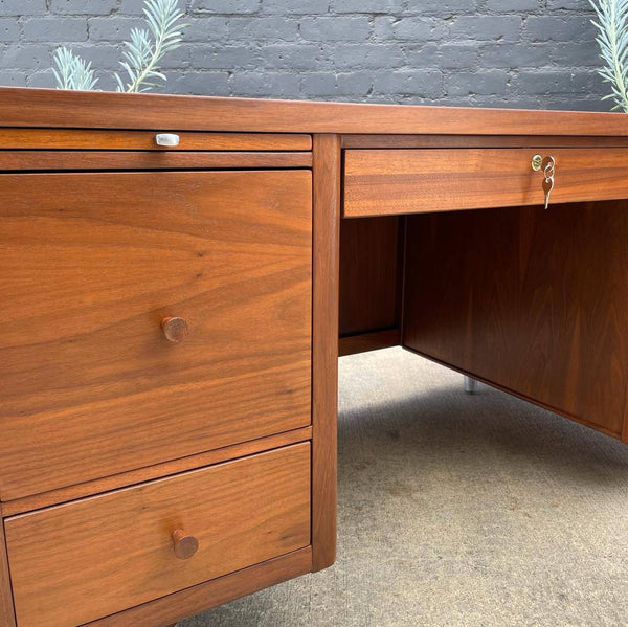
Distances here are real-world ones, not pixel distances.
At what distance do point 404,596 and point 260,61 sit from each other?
1.45 m

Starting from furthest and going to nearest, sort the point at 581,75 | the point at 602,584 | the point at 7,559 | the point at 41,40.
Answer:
the point at 581,75
the point at 41,40
the point at 602,584
the point at 7,559

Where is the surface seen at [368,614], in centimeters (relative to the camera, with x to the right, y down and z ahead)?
(8, 41, 85)

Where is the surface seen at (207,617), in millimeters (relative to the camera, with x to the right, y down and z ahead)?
(-146, 417, 850)

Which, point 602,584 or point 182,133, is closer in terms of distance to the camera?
point 182,133

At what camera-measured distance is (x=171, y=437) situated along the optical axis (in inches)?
24.6

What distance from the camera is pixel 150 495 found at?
0.63 meters

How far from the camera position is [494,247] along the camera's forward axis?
1.36 meters

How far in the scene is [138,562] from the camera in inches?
24.9

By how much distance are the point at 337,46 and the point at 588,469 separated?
1.32 metres

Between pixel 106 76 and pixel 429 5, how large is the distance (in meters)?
0.97

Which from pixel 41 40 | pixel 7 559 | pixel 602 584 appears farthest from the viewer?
pixel 41 40

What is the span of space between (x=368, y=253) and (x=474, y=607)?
2.92 ft

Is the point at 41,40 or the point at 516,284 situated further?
the point at 41,40

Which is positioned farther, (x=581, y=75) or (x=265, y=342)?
(x=581, y=75)

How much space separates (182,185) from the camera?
0.58m

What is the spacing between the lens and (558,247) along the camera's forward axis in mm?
1239

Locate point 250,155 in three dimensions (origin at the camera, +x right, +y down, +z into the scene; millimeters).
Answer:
(-63, -157, 614)

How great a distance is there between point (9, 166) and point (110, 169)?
0.08m

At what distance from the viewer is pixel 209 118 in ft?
1.91

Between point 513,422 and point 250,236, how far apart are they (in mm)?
1037

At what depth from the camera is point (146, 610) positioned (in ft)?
2.12

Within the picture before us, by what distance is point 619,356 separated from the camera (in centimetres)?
116
